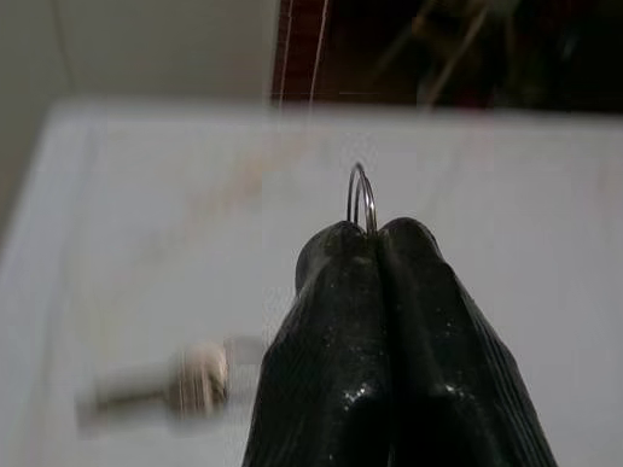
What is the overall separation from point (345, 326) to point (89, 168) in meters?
0.28

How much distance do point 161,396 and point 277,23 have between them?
63.8 cm

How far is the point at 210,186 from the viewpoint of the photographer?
11.70 inches

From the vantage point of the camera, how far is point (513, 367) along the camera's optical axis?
6.3 cm

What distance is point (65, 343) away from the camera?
19.7 centimetres

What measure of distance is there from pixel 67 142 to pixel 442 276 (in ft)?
1.00

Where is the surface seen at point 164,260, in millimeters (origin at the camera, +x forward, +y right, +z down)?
(242, -71, 13)

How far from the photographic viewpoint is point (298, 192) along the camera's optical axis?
1.000ft

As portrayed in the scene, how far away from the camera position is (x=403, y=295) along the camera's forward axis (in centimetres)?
6.9

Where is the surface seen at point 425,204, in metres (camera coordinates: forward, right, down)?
(0.314, 0.074, -0.019)

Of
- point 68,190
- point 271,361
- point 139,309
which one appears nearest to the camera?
point 271,361

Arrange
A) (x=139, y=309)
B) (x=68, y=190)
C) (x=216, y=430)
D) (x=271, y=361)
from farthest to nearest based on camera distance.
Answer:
(x=68, y=190) → (x=139, y=309) → (x=216, y=430) → (x=271, y=361)

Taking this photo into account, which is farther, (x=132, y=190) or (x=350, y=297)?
(x=132, y=190)

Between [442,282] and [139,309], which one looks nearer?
[442,282]

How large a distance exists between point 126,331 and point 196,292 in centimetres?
3.5

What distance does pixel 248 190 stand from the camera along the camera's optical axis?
29.9 cm

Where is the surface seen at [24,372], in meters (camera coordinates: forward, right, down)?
(0.185, -0.104, 0.051)

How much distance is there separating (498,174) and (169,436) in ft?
0.96

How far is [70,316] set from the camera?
0.679ft

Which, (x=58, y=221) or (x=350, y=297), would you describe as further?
(x=58, y=221)

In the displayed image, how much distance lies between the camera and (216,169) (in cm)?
31.3

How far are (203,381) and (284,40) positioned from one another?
0.61m

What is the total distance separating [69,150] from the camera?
1.014 feet
